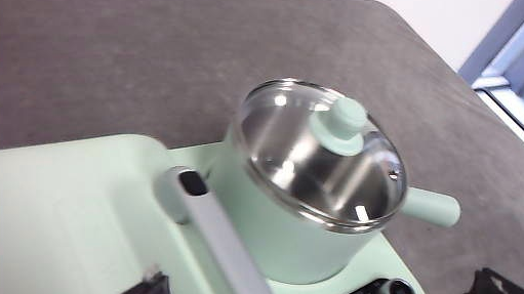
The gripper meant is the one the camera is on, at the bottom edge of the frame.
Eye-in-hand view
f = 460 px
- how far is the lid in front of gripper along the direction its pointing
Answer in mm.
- 229 millimeters
